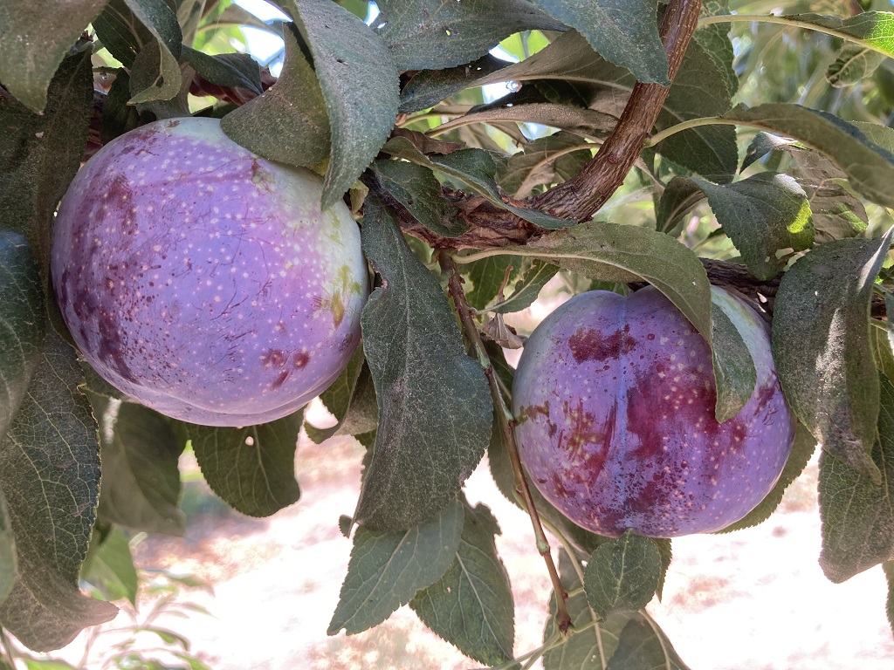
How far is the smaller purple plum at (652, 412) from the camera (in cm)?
17.0
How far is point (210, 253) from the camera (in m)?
0.140
